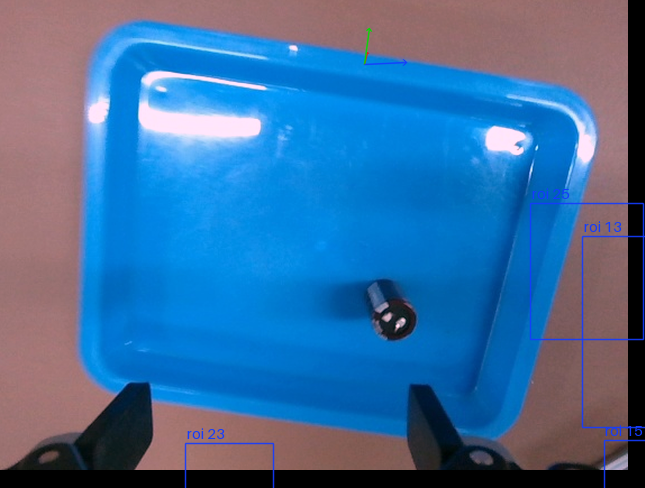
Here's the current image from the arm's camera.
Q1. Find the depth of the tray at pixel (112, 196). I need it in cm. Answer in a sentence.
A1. The range from the camera to the tray at pixel (112, 196) is 30.0 cm.

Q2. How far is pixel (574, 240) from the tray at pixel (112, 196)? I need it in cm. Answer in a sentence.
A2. The distance from pixel (574, 240) to the tray at pixel (112, 196) is 34.0 cm.

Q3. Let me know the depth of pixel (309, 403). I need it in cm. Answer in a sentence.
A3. The range from the camera to pixel (309, 403) is 32.7 cm.

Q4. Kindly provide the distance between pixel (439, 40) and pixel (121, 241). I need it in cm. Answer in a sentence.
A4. The actual distance between pixel (439, 40) and pixel (121, 241) is close to 26.7 cm.

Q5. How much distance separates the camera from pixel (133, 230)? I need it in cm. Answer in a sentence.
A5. From the viewpoint of this photo, pixel (133, 230) is 32.2 cm away.

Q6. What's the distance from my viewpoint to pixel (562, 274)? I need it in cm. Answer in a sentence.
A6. The distance from the camera to pixel (562, 274) is 33.5 cm.

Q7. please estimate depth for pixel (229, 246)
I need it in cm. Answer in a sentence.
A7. The estimated depth of pixel (229, 246) from the camera is 32.7 cm.

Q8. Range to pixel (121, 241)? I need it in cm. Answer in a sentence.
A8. The estimated depth of pixel (121, 241) from the camera is 31.7 cm.

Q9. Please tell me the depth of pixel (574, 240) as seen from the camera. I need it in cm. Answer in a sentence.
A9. The distance between the camera and pixel (574, 240) comes out to 33.0 cm.

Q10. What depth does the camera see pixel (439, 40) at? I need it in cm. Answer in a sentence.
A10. As far as I can tell, pixel (439, 40) is 30.2 cm from the camera.

